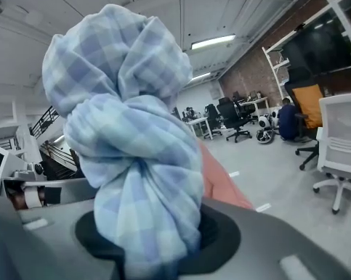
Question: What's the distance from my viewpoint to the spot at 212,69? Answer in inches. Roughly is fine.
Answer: 177 in

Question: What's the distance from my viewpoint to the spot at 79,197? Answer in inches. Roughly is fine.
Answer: 3 in

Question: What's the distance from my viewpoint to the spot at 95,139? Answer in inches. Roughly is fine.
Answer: 2 in

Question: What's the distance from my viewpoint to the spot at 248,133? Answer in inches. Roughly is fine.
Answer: 106 in

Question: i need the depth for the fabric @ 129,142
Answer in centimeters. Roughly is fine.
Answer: 6 cm

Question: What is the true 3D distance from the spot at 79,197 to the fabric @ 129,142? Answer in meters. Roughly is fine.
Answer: 0.09 m

